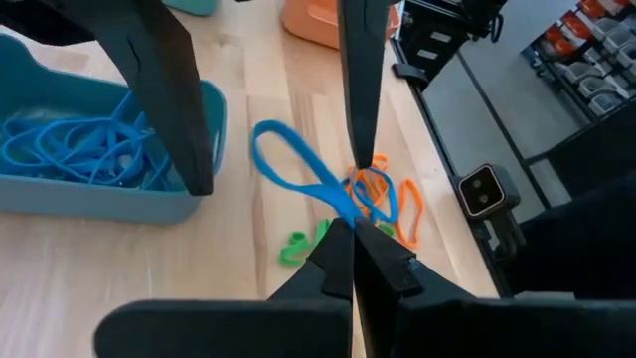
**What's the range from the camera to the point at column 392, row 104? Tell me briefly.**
Somewhere near 415 mm.

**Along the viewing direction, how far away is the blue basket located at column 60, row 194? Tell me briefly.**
Its depth is about 172 mm.

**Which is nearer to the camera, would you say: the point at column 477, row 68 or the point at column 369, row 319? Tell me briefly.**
Pretty sure it's the point at column 369, row 319.

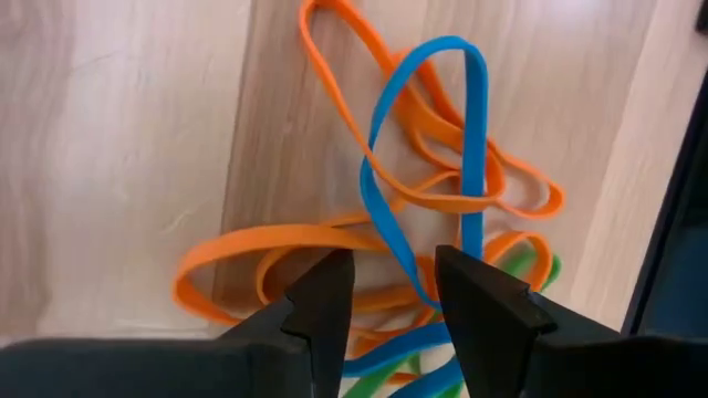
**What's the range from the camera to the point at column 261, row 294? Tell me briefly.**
Somewhere near 95 mm.

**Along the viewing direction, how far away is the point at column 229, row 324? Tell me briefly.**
Its depth is about 94 mm.

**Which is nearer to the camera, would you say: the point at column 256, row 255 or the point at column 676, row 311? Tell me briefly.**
Pretty sure it's the point at column 256, row 255.

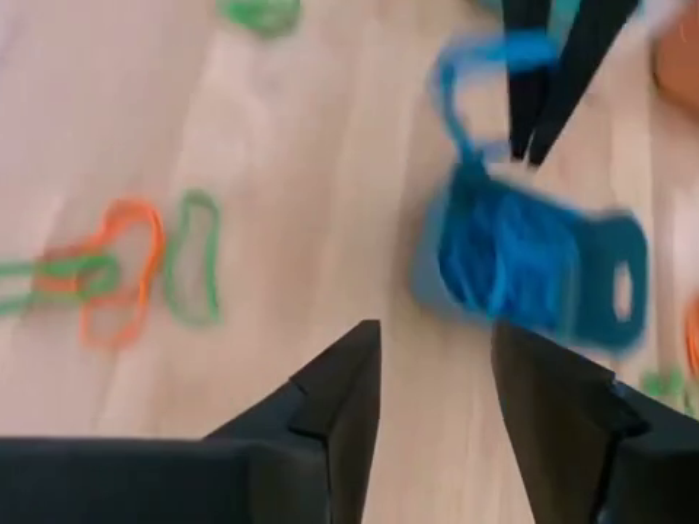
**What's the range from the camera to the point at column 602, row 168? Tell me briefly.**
Somewhere near 386 mm.

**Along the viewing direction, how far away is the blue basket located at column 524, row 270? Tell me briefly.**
Its depth is about 297 mm.

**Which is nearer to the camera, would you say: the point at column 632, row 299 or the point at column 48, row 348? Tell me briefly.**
Pretty sure it's the point at column 48, row 348.

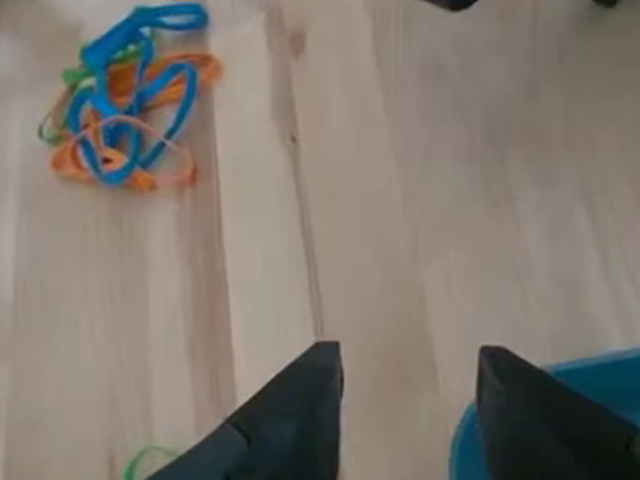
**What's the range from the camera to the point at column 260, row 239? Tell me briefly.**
Somewhere near 309 mm.

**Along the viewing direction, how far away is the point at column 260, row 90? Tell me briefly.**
Its depth is about 340 mm.

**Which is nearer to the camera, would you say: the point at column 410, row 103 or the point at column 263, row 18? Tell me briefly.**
Pretty sure it's the point at column 410, row 103.

